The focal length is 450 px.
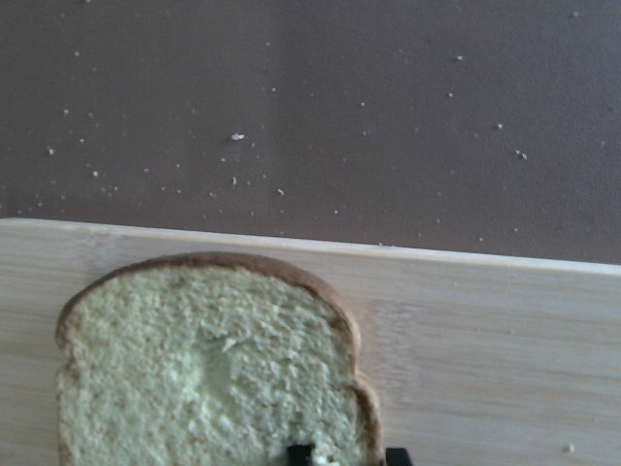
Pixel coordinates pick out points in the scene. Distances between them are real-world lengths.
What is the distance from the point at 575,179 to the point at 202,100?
0.463ft

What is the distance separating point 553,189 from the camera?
161mm

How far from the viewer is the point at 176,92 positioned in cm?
17.5

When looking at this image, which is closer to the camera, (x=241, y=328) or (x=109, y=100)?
(x=241, y=328)

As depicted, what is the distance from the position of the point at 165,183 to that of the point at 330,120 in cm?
7.0

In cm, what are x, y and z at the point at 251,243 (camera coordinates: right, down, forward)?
(-2.2, 0.4, 16.4)

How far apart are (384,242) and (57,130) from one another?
14.0 cm

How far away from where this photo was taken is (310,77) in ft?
0.550

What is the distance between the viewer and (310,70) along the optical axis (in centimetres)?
16.7

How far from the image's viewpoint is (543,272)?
0.149 metres

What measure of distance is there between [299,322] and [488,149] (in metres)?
0.092

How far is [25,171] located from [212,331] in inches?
4.39

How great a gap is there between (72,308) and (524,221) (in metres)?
0.162

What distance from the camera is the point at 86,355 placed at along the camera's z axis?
0.154m

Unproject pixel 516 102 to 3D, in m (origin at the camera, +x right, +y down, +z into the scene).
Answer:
(0.073, -0.046, 0.160)

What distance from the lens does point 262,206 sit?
176 mm

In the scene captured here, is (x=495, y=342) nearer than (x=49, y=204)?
Yes

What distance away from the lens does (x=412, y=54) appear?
16.2 cm

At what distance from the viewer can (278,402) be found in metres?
0.149

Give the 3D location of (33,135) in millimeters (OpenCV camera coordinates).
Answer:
(-115, -40, 185)
